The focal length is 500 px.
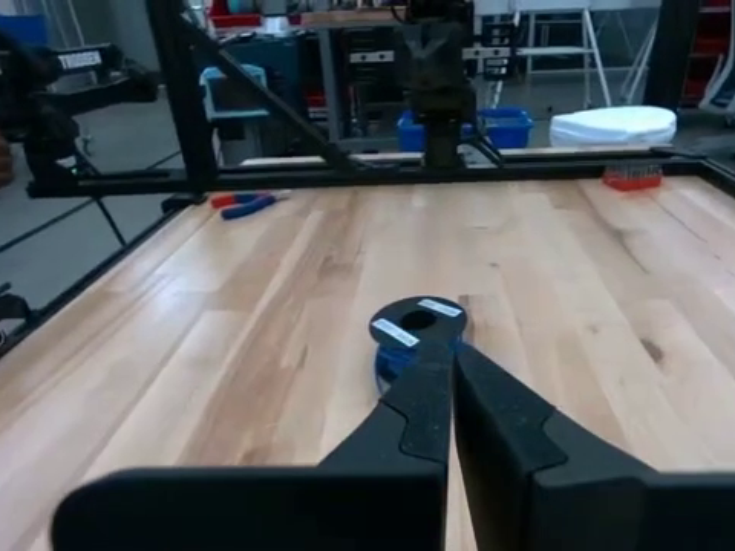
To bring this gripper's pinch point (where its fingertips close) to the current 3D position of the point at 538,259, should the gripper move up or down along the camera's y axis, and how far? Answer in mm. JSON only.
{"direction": "up", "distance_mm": 35}

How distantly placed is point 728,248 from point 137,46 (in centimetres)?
576.7

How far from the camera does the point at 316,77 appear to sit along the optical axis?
2.504 meters

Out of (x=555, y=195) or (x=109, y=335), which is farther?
(x=555, y=195)

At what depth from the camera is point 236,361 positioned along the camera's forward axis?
1.229 ft

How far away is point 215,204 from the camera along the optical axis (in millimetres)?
695

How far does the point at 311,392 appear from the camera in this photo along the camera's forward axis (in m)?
0.337

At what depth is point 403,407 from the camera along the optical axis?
2.86 inches

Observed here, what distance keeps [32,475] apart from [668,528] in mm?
350

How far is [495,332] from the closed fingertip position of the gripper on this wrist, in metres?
0.282

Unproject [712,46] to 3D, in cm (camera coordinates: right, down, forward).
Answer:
(284.1, -188.5, 384.1)

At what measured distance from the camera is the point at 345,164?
0.732 m

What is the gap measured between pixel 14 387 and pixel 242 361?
0.161 metres

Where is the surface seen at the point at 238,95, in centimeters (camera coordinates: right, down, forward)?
(-62.2, -87.2, 245.4)

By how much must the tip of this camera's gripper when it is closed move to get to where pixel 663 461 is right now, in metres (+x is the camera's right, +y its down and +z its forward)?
(0.143, 0.082, 0.148)

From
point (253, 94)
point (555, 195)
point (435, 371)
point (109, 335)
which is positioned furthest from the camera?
point (253, 94)

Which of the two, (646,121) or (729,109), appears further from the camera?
(729,109)

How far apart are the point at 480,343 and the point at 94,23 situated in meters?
5.580

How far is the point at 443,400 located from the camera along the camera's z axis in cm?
7.5

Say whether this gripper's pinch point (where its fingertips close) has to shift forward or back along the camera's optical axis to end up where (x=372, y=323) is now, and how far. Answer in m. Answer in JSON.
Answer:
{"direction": "forward", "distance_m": 0.236}

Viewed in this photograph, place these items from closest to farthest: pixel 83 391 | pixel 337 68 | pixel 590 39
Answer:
1. pixel 83 391
2. pixel 337 68
3. pixel 590 39

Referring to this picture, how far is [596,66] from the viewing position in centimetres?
460.2

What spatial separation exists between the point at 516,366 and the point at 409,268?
17.3 cm

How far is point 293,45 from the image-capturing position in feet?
7.626

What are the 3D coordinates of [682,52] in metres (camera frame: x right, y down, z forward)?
(2.593, -1.837, 3.870)

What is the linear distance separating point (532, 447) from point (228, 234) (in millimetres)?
574
